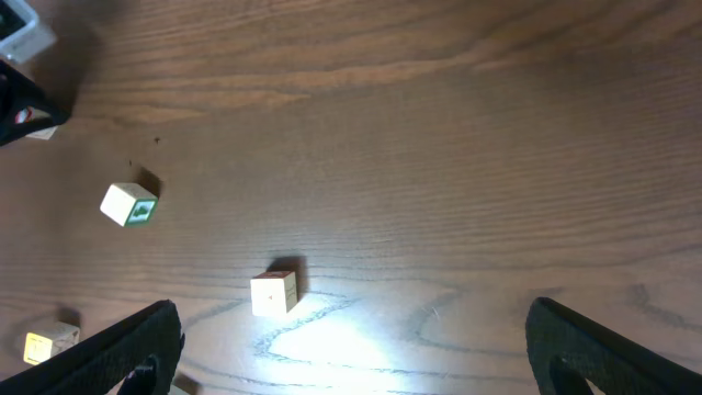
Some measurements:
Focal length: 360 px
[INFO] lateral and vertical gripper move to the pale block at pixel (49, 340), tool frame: 0.290 m left / 0.199 m down
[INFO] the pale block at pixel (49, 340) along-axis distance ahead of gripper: 0.179 m
